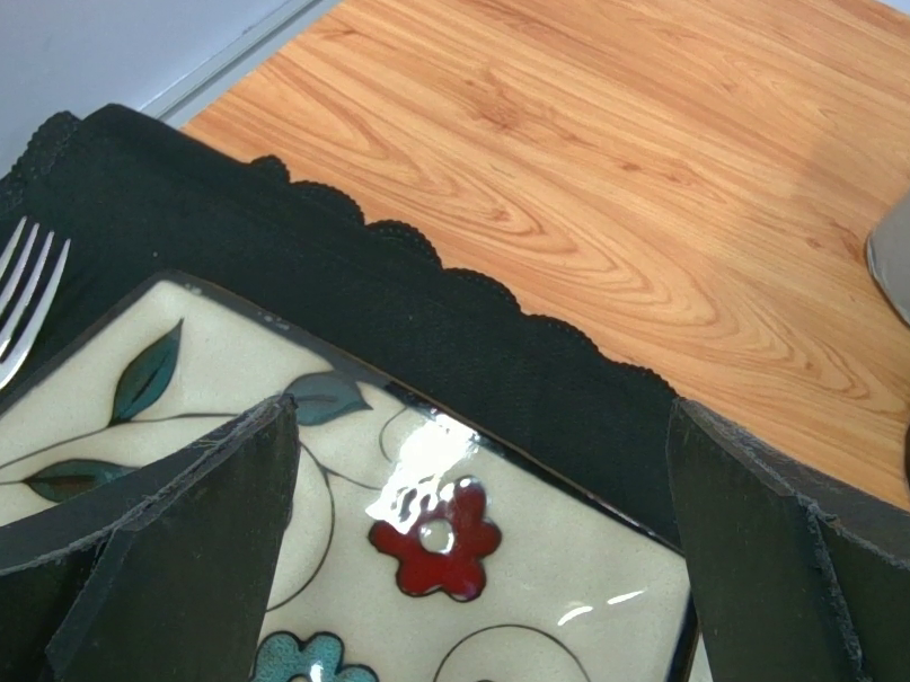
(1) Does the black placemat @ (157, 203) appear on the left or right relative to the tool tip?
Solution: Left
(2) Robot, how far forward along the approach axis is the black placemat @ (157, 203) from your fingertips? A rough figure will do.
Solution: ~13 centimetres
(3) distance gripper fingertips→the flowered plate @ (478, 603)? A rough figure will do.
Solution: ~9 centimetres
